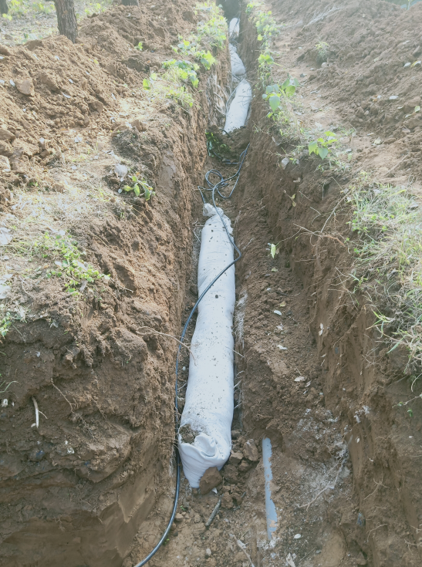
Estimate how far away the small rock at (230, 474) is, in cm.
278.1
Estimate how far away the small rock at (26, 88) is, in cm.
313.3
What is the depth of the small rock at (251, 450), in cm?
280.5
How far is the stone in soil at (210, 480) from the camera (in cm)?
272.1
